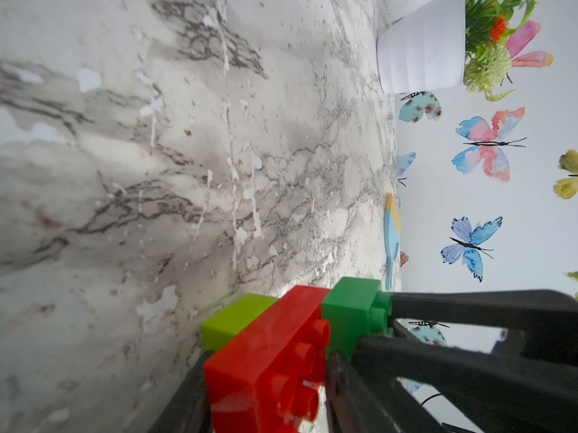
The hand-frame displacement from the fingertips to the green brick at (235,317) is 0.012 metres left, 0.013 metres up and 0.009 metres forward.
